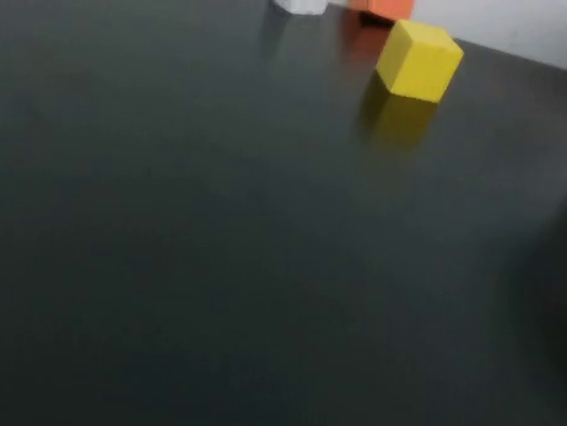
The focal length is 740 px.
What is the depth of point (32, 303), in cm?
25.8
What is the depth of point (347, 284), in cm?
30.9
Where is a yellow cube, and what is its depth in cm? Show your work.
Location: (421, 55)
Endpoints: (384, 46), (452, 76)
Size in the image = sqrt((452 - 384)**2 + (76 - 46)**2) = 74 px
Real size ~ 4.9 cm
Depth = focal length * real size / size in the image = 740 * 4.9 / 74 = 49.0 cm
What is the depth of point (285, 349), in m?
0.269
